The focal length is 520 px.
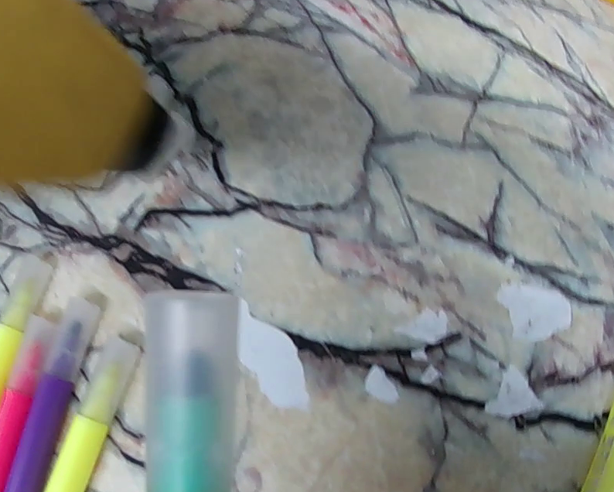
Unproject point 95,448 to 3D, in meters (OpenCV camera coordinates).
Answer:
(-0.081, 0.080, 0.182)

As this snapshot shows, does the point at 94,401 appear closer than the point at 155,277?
Yes

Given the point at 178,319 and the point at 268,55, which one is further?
the point at 268,55

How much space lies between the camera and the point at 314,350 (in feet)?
0.663

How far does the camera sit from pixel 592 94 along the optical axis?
24.7 cm

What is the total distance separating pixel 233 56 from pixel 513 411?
0.739 ft

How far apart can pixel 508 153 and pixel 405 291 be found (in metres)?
0.089

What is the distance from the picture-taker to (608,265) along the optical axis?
206mm

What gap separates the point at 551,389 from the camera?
0.187 m

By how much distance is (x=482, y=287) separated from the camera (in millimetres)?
207

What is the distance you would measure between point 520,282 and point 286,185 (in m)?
0.113

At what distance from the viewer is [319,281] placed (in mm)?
214

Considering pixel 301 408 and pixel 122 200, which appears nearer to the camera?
pixel 301 408

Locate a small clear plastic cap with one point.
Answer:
(192, 376)

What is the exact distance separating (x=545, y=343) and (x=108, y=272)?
0.639 ft

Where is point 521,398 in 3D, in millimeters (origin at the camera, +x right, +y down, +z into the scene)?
(89, 57, 187)

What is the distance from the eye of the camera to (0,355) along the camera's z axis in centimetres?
19.6

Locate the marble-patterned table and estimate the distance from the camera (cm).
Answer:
[363, 119], 24.7 cm

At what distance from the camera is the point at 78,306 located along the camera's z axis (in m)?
0.209
